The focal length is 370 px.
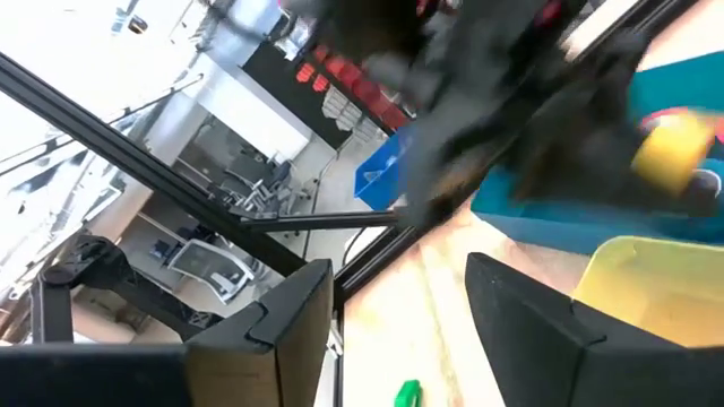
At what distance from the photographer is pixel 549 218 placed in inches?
16.44

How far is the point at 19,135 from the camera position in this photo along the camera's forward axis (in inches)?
135.89

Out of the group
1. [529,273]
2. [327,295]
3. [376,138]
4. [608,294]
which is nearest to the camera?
[327,295]

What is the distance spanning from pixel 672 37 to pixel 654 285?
34.8 cm

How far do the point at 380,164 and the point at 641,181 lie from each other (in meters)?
2.466

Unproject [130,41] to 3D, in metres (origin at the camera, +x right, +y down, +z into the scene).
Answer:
(-2.523, -1.786, 3.941)

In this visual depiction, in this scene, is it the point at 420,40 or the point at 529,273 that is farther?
the point at 529,273

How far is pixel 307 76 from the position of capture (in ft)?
8.365

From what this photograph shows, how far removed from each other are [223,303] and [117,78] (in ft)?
9.068

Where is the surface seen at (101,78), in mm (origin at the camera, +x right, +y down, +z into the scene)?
(-2779, -1351, 3853)

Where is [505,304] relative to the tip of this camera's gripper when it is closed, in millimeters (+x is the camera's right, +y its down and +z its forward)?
(21, 3, -28)

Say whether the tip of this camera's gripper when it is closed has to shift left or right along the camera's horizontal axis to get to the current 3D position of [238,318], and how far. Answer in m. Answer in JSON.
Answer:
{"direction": "left", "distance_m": 0.034}

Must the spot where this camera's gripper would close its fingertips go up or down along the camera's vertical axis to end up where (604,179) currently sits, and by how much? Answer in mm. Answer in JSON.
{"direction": "up", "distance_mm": 30}

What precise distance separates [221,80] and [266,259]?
451.0 centimetres

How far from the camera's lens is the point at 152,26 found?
402.9cm

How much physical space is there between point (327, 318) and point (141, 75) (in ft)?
16.606

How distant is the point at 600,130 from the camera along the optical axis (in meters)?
0.172

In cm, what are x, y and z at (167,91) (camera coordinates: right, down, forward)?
(-236.3, -139.0, 440.8)

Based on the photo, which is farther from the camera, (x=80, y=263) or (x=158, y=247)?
(x=158, y=247)

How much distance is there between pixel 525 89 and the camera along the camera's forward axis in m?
0.173

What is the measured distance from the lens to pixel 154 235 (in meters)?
4.538

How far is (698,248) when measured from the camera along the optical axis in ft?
0.740

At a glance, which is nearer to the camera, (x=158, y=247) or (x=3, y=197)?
(x=3, y=197)

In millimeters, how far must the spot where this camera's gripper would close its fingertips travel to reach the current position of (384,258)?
521

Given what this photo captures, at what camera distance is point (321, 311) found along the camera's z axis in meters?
0.086

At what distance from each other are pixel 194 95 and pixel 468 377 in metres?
4.895

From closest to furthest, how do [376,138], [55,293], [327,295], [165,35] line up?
1. [327,295]
2. [55,293]
3. [376,138]
4. [165,35]
